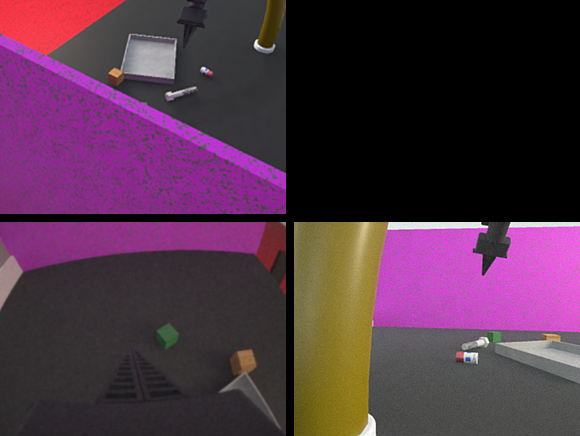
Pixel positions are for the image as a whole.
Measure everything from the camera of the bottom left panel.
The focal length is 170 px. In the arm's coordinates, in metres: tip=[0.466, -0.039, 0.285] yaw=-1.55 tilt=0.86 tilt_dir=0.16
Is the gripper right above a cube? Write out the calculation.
Cube: pixel (166, 335)
Where the gripper would land if lowered vertically: (141, 396)
Gap right in the picture ≈ 0.069 m
Gap up in the picture ≈ 0.125 m
Picture right, in the arm's axes = (cos(yaw), sin(yaw)) = (cos(-1.55), sin(-1.55)) = (0.021, -1.000)
Picture up, in the arm's axes = (-sin(yaw), cos(yaw)) = (1.000, 0.021)
Move = gap right · picture right + gap up · picture up = 0.069 · (0.021, -1.000) + 0.125 · (1.000, 0.021) = (0.126, -0.066) m
New position = tip + move = (0.466, -0.039) + (0.126, -0.066) = (0.592, -0.105) m
Length of the move = √(0.126² + (-0.066)²) = 0.142 m
Lined up (within 0.02 m)? 0.142 ≥ 0.02, so no
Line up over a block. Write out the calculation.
Block: pixel (242, 362)
Where the gripper would land if lowered vertically: (141, 396)
Gap right in the picture ≈ 0.225 m
Gap up in the picture ≈ 0.031 m
Picture right, in the arm's axes = (cos(yaw), sin(yaw)) = (cos(-1.55), sin(-1.55)) = (0.021, -1.000)
Picture up, in the arm's axes = (-sin(yaw), cos(yaw)) = (1.000, 0.021)
Move = gap right · picture right + gap up · picture up = 0.225 · (0.021, -1.000) + 0.031 · (1.000, 0.021) = (0.036, -0.224) m
New position = tip + move = (0.466, -0.039) + (0.036, -0.224) = (0.502, -0.263) m
Length of the move = √(0.036² + (-0.224)²) = 0.227 m
Lined up already (within 0.02 m)? 0.227 ≥ 0.02, so no
